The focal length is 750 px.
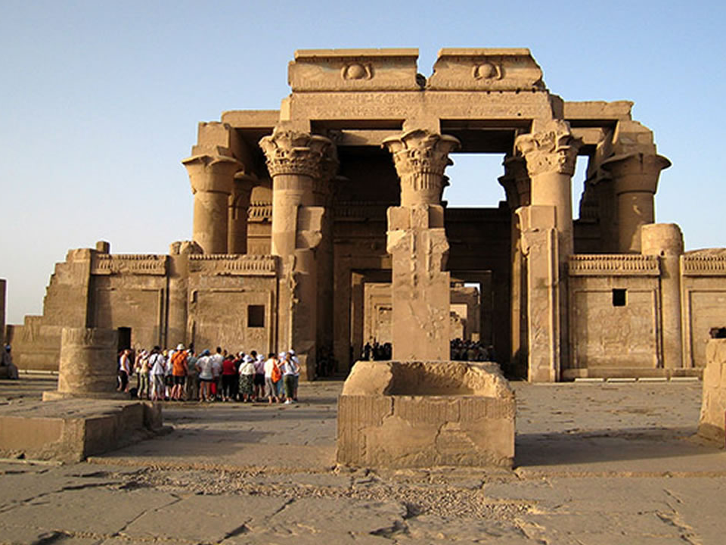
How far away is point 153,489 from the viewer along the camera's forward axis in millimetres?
5806

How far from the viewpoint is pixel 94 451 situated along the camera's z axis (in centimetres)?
704

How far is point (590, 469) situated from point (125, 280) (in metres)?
15.5

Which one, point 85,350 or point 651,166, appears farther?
point 651,166

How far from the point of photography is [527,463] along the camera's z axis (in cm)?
666

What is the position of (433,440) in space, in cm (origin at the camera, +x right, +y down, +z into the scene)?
(61, 143, 644)

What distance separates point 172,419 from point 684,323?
534 inches

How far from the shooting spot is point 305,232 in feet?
65.9

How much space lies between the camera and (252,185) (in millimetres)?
25465

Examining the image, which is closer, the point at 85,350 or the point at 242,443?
the point at 242,443

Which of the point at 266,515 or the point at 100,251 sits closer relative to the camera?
the point at 266,515

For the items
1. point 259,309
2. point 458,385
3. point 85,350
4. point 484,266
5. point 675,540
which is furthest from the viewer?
point 484,266

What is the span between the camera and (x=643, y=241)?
1995cm

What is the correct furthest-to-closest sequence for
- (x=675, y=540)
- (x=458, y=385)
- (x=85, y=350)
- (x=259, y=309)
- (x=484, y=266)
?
1. (x=484, y=266)
2. (x=259, y=309)
3. (x=85, y=350)
4. (x=458, y=385)
5. (x=675, y=540)

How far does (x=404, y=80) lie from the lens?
20.3m

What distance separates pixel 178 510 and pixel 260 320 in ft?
46.7

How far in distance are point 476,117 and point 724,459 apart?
47.3ft

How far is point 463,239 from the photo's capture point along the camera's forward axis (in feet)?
83.4

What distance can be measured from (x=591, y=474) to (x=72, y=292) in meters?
16.4

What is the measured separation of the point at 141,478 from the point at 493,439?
2.95 metres

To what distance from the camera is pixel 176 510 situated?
5.12 m

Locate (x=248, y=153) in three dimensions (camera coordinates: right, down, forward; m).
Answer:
(-3.73, -3.89, 24.70)

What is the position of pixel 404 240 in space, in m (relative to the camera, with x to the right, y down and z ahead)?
(0.67, -0.52, 12.12)
